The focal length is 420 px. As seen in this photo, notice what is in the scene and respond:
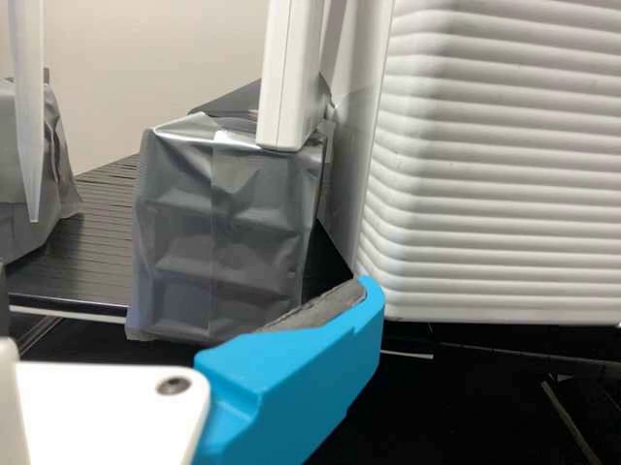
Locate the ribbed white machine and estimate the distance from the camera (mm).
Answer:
(496, 155), 174 mm

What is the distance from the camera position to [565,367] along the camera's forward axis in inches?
10.39

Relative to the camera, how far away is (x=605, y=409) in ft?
1.269

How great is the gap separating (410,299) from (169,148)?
0.130m

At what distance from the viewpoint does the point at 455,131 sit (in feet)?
0.558

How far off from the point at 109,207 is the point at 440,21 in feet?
1.230

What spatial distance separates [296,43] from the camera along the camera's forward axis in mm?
178

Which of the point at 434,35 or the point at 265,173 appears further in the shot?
the point at 265,173

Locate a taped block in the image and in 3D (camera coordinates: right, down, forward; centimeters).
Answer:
(228, 232), at (-4.0, 0.0, 20.8)

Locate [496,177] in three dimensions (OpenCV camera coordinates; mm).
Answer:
(77, -23, 177)

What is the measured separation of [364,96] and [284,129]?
0.195 feet

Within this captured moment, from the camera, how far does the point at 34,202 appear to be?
206mm

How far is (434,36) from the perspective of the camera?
6.31 inches

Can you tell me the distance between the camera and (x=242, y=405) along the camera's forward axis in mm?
65

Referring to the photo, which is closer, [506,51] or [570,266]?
[506,51]

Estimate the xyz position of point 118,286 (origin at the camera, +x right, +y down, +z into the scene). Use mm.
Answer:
(-128, 36, 286)

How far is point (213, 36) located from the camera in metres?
0.833

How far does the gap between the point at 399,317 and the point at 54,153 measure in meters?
0.298

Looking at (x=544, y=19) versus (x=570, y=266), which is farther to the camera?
(x=570, y=266)
